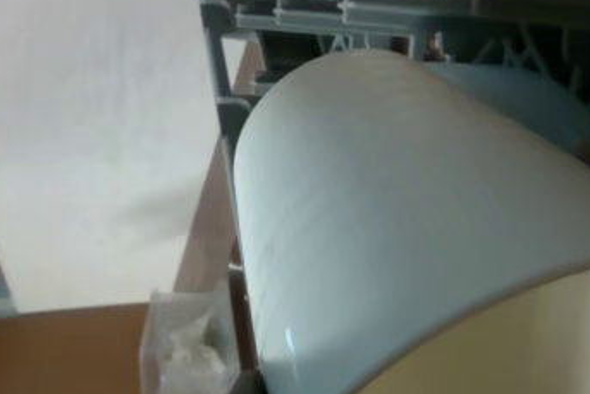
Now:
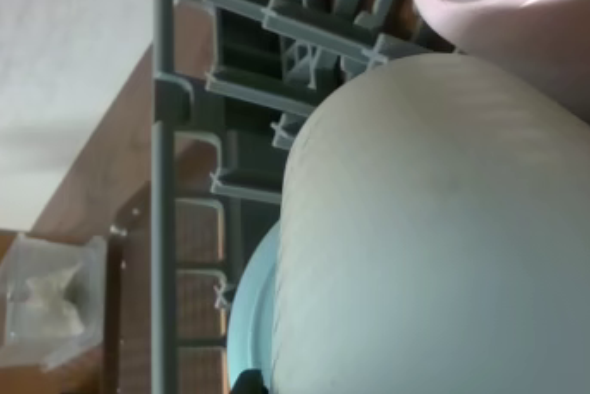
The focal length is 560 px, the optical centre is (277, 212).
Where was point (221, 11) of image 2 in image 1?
[261, 33]
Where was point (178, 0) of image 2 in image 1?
[225, 38]
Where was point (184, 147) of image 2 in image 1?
hidden
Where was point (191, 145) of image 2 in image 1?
hidden
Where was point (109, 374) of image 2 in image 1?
out of view
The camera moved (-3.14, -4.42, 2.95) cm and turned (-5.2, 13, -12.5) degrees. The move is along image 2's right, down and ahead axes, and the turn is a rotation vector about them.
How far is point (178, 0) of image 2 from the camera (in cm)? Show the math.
Same point in image 1: (225, 38)
Lens distortion: small
With the camera's turn undone = (225, 38) rotated by (5.2, -13, 12.5) degrees = (137, -50)
Shift in y = -50 − 0 = -50 px
Pixels from centre = -50 − 212 = -262 px
Depth = (focal length × move down − pixels from centre × move ahead) ÷ shift = (560 × (-4.42) − (-262) × 2.95) ÷ (-50) = (-2475.2 − (-772.9)) ÷ (-50) = -1702.3 ÷ (-50) = 34.0 cm
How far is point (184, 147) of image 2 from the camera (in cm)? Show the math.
Same point in image 1: hidden, so can't triangulate
Depth ≈ 31.8 cm
